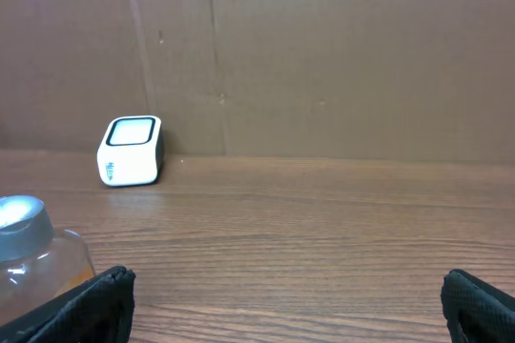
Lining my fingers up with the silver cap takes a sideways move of 14.6 centimetres to the left.
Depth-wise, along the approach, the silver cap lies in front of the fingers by 6.4 centimetres.
